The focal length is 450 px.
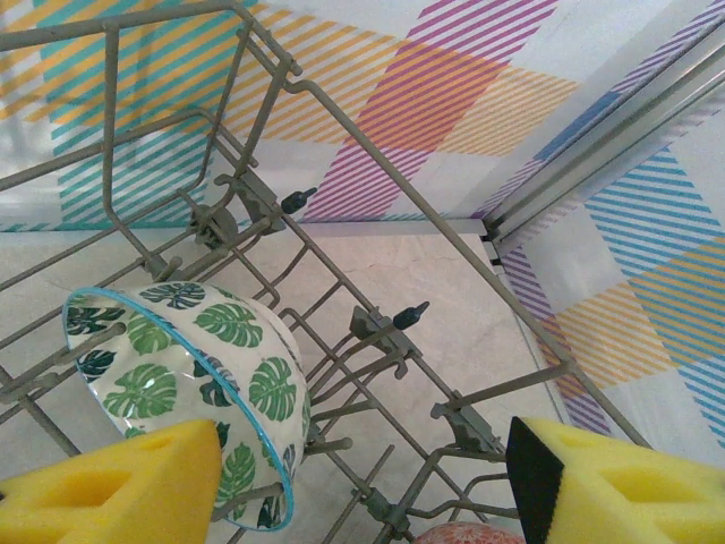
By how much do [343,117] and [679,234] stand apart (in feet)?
1.12

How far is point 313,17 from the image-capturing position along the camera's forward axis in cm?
22.1

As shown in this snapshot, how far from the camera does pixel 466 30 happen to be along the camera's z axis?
259 millimetres

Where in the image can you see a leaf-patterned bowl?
(198,374)

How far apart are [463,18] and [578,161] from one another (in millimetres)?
230

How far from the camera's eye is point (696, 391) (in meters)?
0.38

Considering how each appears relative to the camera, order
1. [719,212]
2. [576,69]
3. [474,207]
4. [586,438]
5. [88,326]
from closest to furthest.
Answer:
[586,438], [88,326], [576,69], [719,212], [474,207]

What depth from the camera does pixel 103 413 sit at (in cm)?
23.9

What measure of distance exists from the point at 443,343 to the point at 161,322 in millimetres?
281

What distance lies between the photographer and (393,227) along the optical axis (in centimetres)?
43.4

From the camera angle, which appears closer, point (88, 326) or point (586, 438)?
point (586, 438)

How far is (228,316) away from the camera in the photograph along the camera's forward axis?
0.530 feet

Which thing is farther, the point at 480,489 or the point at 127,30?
the point at 480,489

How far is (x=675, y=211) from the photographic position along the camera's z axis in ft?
1.26

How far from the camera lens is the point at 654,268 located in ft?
1.32

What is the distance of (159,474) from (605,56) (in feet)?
1.25

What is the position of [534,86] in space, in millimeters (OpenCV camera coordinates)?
(131, -139, 328)

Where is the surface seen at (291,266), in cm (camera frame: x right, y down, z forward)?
(-4.1, -0.4, 28.2)
